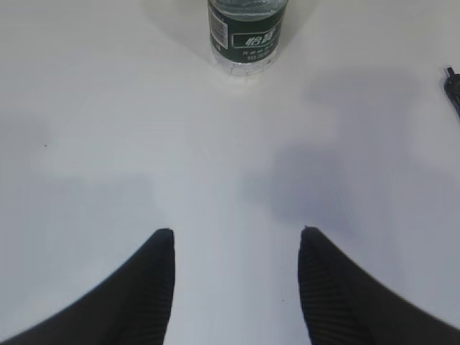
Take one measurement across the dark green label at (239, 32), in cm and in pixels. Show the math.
True span ≈ 5.5 cm
Endpoints: (210, 30), (279, 35)
Span in pixels = √((279 − 210)² + (35 − 30)²) = 69 px
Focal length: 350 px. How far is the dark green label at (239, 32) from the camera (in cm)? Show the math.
Depth = focal length × true span ÷ span in pixels = 350 × 5.5 ÷ 69 = 27.9 cm
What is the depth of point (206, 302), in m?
0.272
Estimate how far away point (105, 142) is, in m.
0.309
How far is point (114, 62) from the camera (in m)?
0.331
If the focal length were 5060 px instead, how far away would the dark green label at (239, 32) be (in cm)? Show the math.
Depth = focal length × true span ÷ span in pixels = 5060 × 5.5 ÷ 69 = 403.3 cm
